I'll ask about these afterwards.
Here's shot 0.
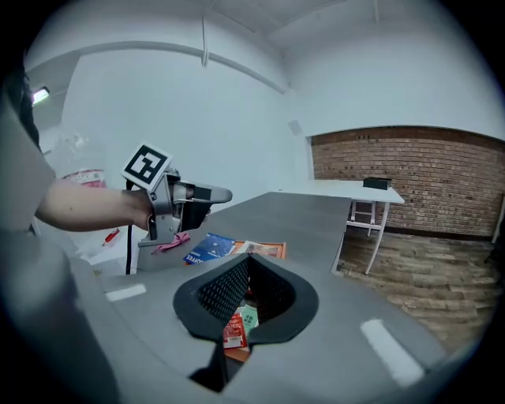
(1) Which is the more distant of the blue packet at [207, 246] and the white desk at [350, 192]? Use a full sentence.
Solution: Measured from the camera, the farther of the blue packet at [207, 246] and the white desk at [350, 192] is the white desk.
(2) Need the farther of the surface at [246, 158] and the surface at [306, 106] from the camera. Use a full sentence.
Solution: Comparing the surface at [306, 106] and the surface at [246, 158], the more distant object is the surface at [306, 106].
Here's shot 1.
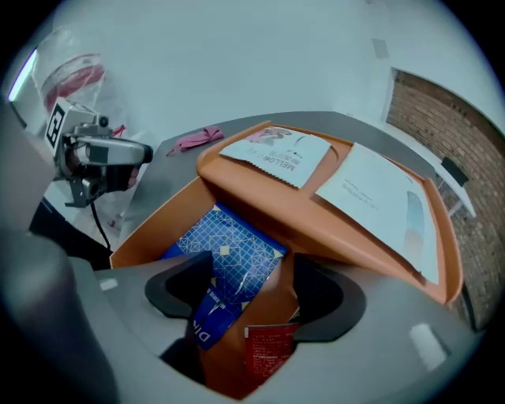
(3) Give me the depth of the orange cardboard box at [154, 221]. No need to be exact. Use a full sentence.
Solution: In this image, the depth of the orange cardboard box at [154, 221] is roughly 9 centimeters.
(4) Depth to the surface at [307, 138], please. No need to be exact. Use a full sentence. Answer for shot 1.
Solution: Looking through the camera, the surface at [307, 138] is about 12 centimeters away.
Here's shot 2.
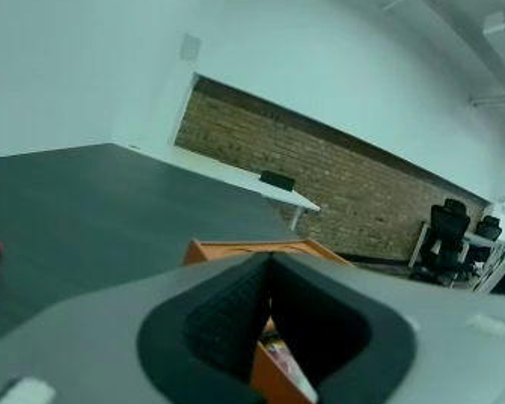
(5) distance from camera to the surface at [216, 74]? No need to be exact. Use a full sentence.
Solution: The surface at [216, 74] appears at a camera distance of 164 centimeters.
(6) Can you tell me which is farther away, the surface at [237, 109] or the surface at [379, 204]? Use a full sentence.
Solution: Ranking the surface at [237, 109] and the surface at [379, 204] by depth, the farther comes out as the surface at [379, 204].
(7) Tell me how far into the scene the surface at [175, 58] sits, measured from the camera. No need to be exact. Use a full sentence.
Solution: From where the picture was taken, the surface at [175, 58] is about 138 centimeters away.
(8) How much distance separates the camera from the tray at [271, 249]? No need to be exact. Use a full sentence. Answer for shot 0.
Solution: The distance between the lens and the tray at [271, 249] is 28 centimeters.
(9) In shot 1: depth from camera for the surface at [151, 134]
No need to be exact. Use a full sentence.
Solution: Relative to the camera, the surface at [151, 134] sits at a depth of 37 centimeters.
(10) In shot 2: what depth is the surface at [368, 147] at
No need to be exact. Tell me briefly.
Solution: The depth of the surface at [368, 147] is 222 centimeters.
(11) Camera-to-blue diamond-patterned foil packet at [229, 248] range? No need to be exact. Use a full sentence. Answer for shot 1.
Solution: Measured from the camera, the blue diamond-patterned foil packet at [229, 248] is 11 centimeters away.
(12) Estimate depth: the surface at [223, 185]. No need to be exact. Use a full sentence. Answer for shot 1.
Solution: The camera's distance to the surface at [223, 185] comes out to 10 centimeters.
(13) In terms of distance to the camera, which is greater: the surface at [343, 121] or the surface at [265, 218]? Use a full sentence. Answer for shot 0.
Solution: When the surface at [343, 121] and the surface at [265, 218] are compared by camera distance, the farther is the surface at [343, 121].
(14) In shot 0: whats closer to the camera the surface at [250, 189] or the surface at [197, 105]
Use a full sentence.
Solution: Looking at the surface at [250, 189] and the surface at [197, 105], what sits nearer the lens is the surface at [197, 105].
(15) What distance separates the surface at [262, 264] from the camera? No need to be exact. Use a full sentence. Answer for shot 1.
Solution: Looking through the camera, the surface at [262, 264] is about 10 centimeters away.
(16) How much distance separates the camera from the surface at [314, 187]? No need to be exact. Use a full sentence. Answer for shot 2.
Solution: The estimated depth of the surface at [314, 187] from the camera is 223 centimeters.
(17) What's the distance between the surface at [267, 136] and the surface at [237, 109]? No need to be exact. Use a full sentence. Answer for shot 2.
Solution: The vector from the surface at [267, 136] to the surface at [237, 109] has a length of 37 centimeters.
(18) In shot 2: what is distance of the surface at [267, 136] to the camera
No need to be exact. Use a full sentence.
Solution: In camera coordinates, the surface at [267, 136] has a depth of 199 centimeters.
